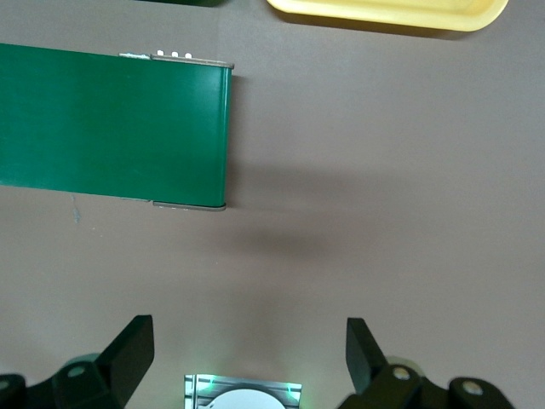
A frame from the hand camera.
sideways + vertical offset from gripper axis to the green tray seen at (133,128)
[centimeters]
left by 13.8; up by 12.0
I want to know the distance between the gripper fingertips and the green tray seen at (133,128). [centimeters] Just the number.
27.3
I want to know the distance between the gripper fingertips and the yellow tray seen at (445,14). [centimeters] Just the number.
38.2
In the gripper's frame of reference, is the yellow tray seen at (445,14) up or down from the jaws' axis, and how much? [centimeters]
up by 24.3
